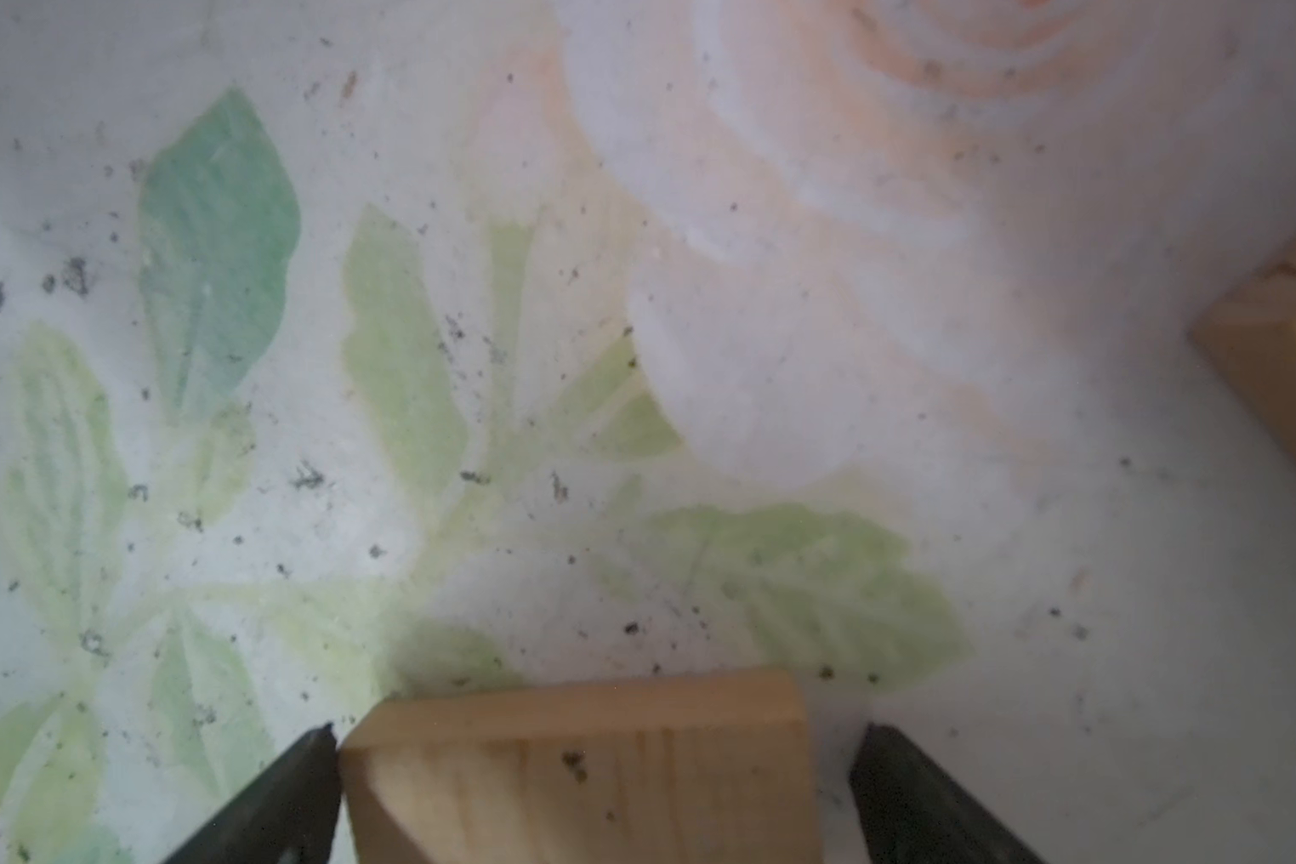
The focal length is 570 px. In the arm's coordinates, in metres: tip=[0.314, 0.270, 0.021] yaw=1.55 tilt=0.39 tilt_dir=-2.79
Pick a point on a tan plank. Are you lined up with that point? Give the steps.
Tan plank: pixel (584, 787)
Going straight down, the gripper lands at: (594, 760)
Gap right in the image ~ -0.001 m
Gap up in the image ~ 0.001 m
Image right, in the arm's axes = (cos(yaw), sin(yaw)) = (cos(1.55), sin(1.55)) = (0.021, 1.000)
Image up, in the arm's axes = (-sin(yaw), cos(yaw)) = (-1.000, 0.021)
Move = gap right * image right + gap up * image up = -0.001 * (0.021, 1.000) + 0.001 * (-1.000, 0.021) = (-0.001, -0.001) m
New position = tip + move = (0.314, 0.270) + (-0.001, -0.001) = (0.313, 0.269) m
Distance to move = sqrt((-0.001)**2 + (-0.001)**2) = 0.001 m
Lined up (within 0.02 m)? 0.001 < 0.02, so yes
